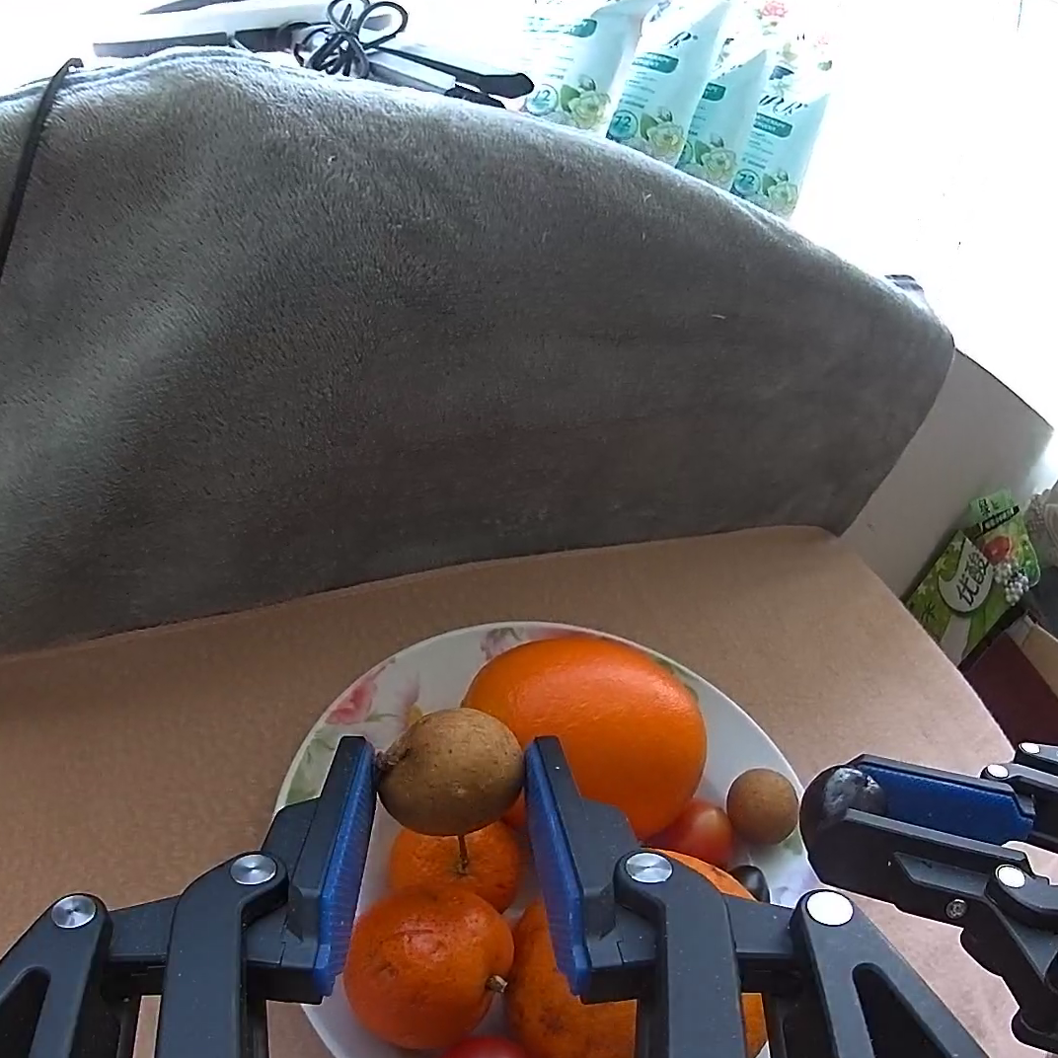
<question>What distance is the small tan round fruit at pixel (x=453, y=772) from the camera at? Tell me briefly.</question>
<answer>Close to 10.9 centimeters.</answer>
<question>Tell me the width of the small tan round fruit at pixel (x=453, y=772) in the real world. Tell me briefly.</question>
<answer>About 2.5 centimeters across.</answer>
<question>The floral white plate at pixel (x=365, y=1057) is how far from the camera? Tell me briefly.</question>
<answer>I'd say 10.9 centimeters.</answer>
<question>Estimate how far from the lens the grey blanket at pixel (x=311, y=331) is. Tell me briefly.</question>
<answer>Around 14.3 centimeters.</answer>
